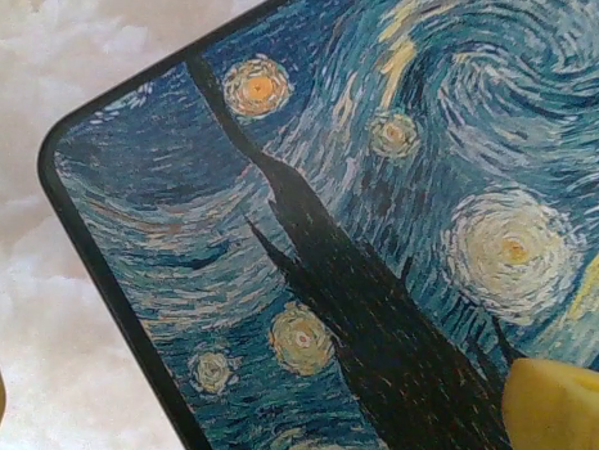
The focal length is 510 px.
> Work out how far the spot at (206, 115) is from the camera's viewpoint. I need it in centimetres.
12.8
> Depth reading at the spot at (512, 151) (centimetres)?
13.0
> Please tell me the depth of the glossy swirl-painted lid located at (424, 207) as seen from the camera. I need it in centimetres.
12.6
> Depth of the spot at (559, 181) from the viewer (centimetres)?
12.9
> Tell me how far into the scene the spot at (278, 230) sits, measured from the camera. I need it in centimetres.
12.2
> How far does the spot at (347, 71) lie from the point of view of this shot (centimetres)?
13.1
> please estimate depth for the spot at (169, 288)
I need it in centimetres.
11.9
